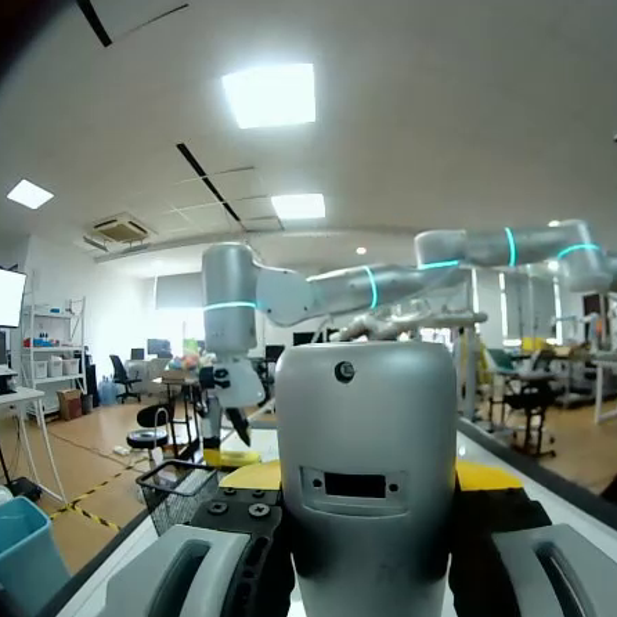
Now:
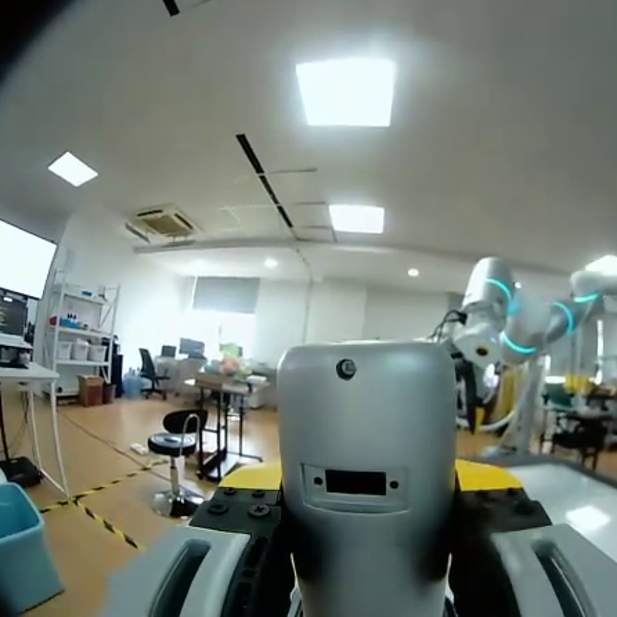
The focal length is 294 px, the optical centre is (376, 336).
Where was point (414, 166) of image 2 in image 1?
[345, 154]
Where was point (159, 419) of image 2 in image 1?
[134, 419]
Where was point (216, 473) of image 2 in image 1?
[190, 461]
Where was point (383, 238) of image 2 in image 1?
[327, 221]
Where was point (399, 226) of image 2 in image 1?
[340, 209]
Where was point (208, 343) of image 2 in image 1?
[173, 341]
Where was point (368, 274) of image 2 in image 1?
[318, 256]
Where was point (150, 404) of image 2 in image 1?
[126, 408]
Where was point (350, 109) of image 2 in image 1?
[277, 111]
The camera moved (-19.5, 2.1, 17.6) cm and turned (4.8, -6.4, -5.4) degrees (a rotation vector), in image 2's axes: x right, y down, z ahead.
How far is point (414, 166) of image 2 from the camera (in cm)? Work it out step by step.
Same point in image 1: (345, 154)
Lens distortion: too large to triangulate
Depth by eye ≈ 218.6 cm
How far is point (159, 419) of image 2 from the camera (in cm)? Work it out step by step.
Same point in image 1: (134, 419)
Lens distortion: too large to triangulate
Depth by eye ≈ 280.7 cm
